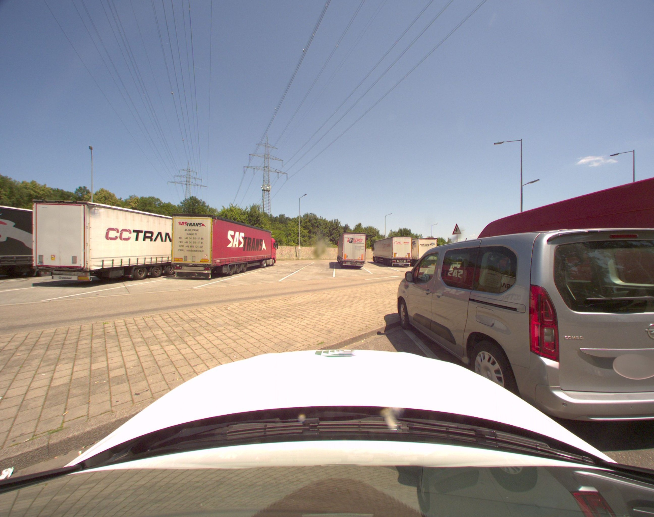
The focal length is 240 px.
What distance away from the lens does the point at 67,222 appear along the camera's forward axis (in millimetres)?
11390

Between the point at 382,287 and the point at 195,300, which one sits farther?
the point at 382,287

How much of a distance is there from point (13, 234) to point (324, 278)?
58.8 ft

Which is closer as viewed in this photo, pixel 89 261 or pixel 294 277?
pixel 89 261

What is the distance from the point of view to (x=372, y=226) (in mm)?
74957

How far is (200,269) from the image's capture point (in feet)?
50.2

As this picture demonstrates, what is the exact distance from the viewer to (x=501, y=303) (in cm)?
234

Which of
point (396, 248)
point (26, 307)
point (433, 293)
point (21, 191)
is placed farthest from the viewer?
point (21, 191)

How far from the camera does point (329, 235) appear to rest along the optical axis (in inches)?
2341

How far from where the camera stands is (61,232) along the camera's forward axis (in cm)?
1143

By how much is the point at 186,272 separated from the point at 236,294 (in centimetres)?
747

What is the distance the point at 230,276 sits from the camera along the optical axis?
17.5 m

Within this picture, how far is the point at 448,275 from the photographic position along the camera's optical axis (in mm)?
3583

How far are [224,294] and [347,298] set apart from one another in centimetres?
519

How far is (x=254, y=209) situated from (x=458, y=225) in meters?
37.2

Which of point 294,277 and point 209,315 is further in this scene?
point 294,277

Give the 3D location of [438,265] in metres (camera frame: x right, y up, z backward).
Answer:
(1.63, -0.12, -3.74)

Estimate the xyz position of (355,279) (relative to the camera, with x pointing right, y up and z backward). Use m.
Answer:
(1.57, -1.47, -16.05)

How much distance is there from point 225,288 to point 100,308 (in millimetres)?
4844

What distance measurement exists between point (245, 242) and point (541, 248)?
67.7 feet

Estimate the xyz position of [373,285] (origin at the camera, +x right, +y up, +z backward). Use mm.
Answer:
(1958, -1325, -11532)

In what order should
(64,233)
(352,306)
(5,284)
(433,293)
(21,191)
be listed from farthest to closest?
(21,191) → (5,284) → (64,233) → (352,306) → (433,293)

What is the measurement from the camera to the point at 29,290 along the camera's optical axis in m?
10.9
